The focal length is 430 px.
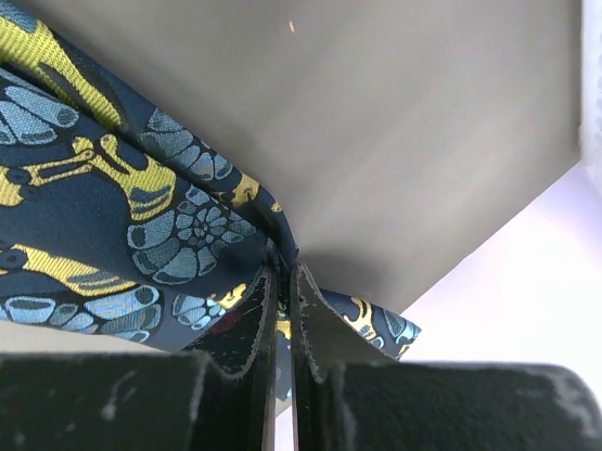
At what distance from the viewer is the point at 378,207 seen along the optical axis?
6.64 inches

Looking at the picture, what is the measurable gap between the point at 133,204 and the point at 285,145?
4.6 centimetres

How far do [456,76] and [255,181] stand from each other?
74mm

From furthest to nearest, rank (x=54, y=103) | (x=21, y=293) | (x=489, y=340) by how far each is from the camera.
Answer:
(x=489, y=340)
(x=21, y=293)
(x=54, y=103)

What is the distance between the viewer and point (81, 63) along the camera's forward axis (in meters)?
0.085

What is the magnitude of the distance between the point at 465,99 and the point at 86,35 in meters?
0.119

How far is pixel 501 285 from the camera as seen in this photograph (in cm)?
24.4

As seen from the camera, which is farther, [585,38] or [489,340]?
[489,340]

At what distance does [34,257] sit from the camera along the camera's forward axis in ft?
0.351

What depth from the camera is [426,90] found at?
136mm

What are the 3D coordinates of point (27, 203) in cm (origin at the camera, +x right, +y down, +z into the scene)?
(-6.1, -0.5, 9.3)

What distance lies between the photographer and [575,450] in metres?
0.031

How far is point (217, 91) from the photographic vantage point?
10.5 centimetres

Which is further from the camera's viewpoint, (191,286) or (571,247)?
(571,247)

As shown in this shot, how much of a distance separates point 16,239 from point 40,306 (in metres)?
0.027

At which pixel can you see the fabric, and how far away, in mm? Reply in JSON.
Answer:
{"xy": [112, 214], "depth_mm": 107}

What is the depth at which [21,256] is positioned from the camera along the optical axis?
0.105 m

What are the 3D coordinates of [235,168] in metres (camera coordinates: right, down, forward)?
(-0.019, -0.016, 0.120)
